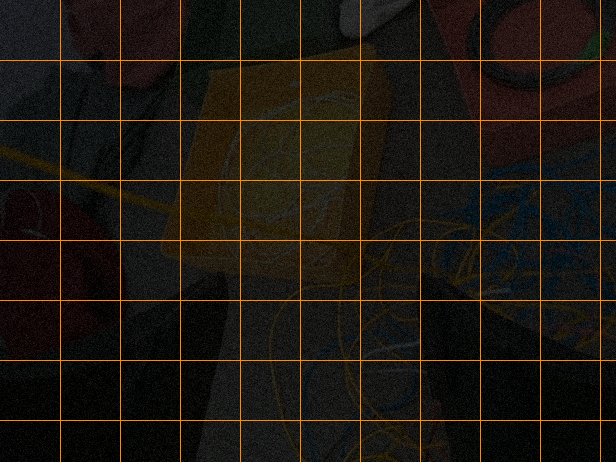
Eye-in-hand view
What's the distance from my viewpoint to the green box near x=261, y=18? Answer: 55.3 cm
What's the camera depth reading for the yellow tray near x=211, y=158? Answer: 46.1 cm
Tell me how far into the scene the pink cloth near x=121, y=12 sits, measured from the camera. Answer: 55.9 cm
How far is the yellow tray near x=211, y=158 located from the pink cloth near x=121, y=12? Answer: 25.7 cm
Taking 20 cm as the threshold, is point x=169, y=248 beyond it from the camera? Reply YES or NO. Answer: YES
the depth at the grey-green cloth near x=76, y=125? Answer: 56.0 cm
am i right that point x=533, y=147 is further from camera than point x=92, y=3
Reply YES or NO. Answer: NO
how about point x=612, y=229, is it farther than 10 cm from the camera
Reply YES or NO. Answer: YES
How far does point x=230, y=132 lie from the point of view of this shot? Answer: 48.7 cm
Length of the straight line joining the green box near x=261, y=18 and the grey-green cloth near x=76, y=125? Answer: 26.7 cm
